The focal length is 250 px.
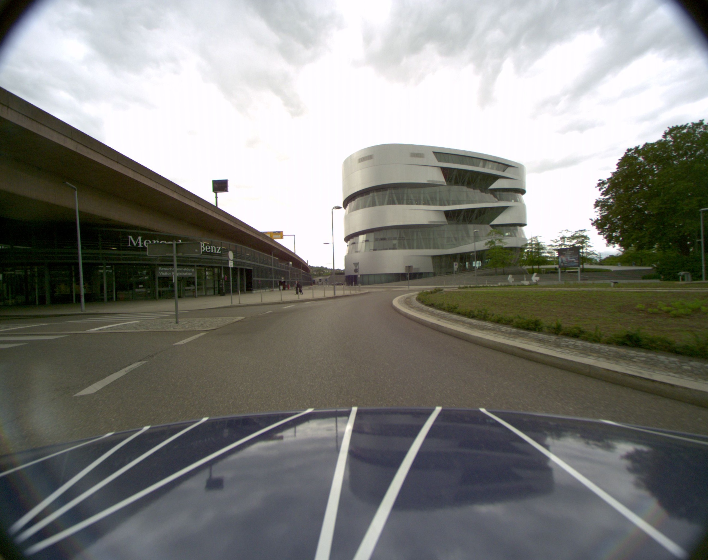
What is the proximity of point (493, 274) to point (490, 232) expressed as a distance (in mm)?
11916

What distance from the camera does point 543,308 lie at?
884 cm

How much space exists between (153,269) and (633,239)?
6925 centimetres

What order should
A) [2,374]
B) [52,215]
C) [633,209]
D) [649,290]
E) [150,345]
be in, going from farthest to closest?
[633,209] > [52,215] > [649,290] > [150,345] > [2,374]

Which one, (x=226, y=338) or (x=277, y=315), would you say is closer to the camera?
(x=226, y=338)

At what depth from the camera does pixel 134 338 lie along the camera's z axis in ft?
26.9

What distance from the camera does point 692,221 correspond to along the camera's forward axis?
33.8 meters

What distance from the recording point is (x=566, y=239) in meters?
67.3

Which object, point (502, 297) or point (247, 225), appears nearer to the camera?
point (502, 297)

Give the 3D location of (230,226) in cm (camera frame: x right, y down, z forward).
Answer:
(-1892, -843, 3759)

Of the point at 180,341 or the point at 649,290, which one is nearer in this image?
the point at 180,341

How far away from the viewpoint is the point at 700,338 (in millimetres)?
4788

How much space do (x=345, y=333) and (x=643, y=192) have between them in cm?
5506

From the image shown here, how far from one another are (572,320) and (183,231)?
126ft

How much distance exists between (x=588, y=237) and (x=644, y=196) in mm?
24911

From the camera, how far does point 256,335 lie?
8057 mm

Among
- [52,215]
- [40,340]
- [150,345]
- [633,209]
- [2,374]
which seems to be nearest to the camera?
[2,374]

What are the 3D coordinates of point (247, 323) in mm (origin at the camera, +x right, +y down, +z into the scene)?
(-4535, 1718, 10425)

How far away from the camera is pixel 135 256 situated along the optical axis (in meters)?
25.1

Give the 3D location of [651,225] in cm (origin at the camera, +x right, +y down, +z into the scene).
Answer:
(4468, -867, 3751)

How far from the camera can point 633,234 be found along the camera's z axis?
3854 cm

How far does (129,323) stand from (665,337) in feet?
57.8

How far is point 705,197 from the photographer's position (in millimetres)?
32678
